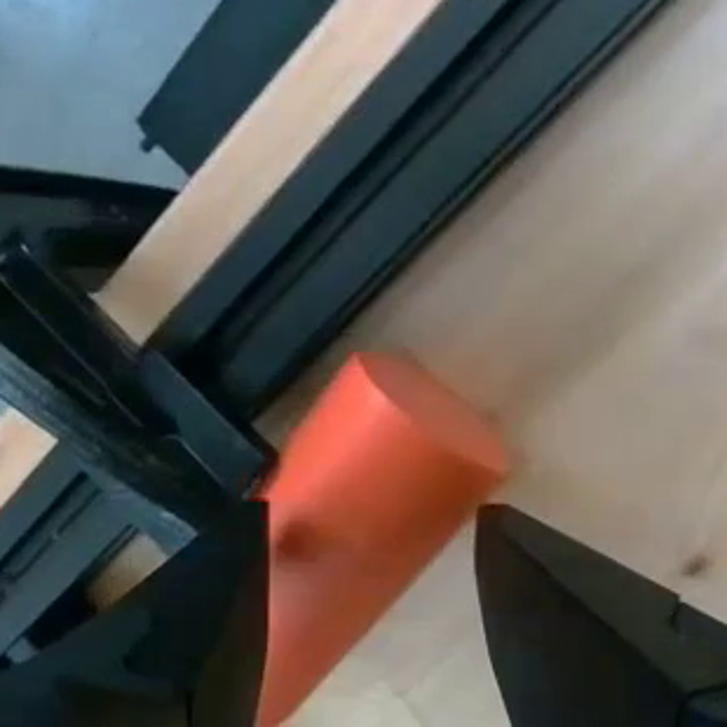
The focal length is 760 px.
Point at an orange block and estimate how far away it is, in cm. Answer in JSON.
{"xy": [362, 505], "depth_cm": 11.0}
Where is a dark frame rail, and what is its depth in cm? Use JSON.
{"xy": [467, 94], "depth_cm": 11.1}
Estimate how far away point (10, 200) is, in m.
0.142
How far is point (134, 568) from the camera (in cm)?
15.9
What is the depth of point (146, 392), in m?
0.126
